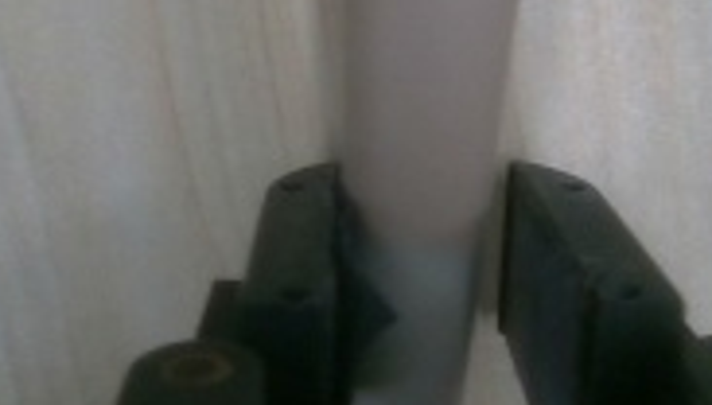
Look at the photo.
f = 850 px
Prompt: How far does the camera sit from the surface at (x=219, y=13)?
Response: 113 mm

Prompt: The shaft located at (x=426, y=1) — depth?
Response: 84 mm

Prompt: Which object lies further away from the lens, the surface at (x=531, y=344) or the surface at (x=239, y=48)?
Response: the surface at (x=239, y=48)

Prompt: What is the direct line distance between the surface at (x=542, y=188) and the shaft located at (x=426, y=1)?
Response: 23 mm

Prompt: Verify: the surface at (x=33, y=231) has smaller depth from the camera than the surface at (x=542, y=188). Return a boolean.
Response: false

